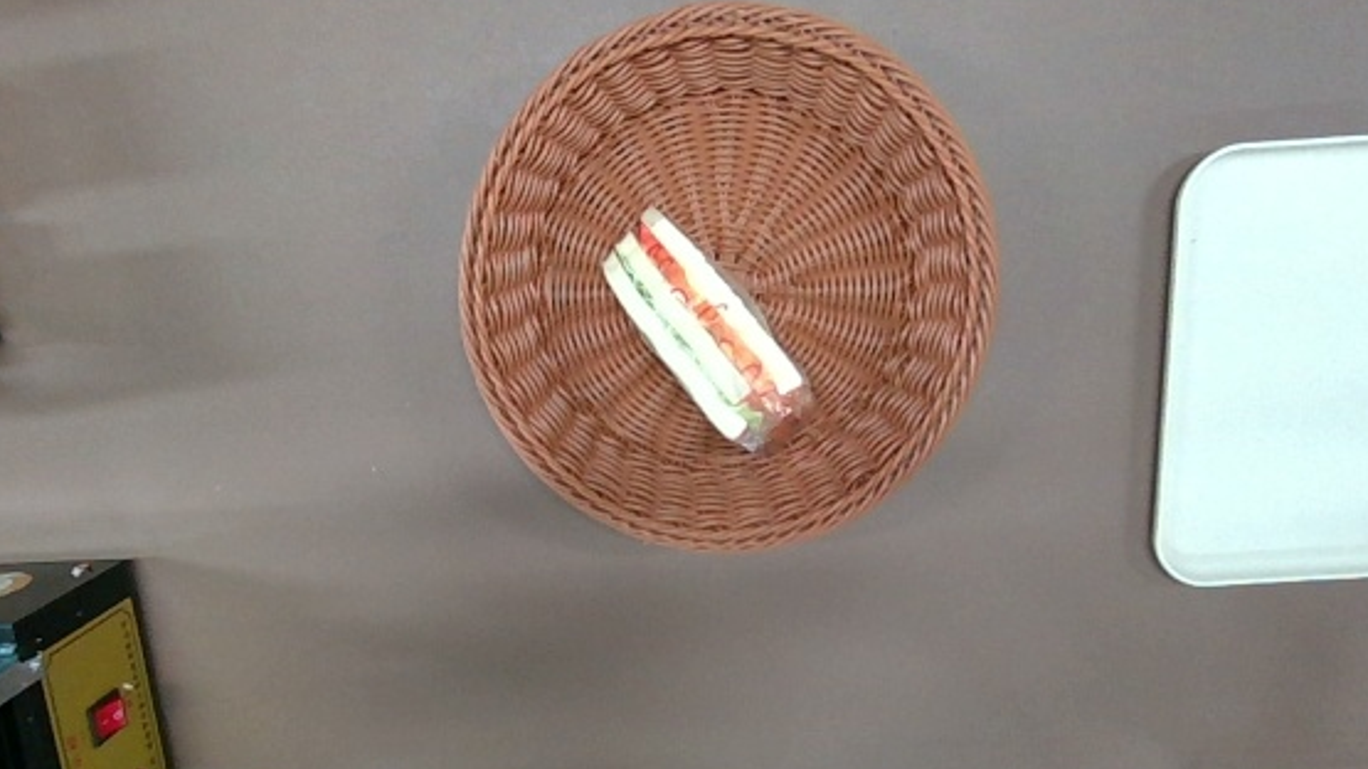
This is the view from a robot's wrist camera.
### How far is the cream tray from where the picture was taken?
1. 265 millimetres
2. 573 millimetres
2.

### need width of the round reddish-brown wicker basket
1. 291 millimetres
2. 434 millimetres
1.

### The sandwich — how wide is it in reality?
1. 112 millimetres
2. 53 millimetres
2.

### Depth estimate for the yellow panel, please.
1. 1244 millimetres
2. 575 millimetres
2.

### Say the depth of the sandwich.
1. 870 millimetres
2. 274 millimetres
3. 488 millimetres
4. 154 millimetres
3.

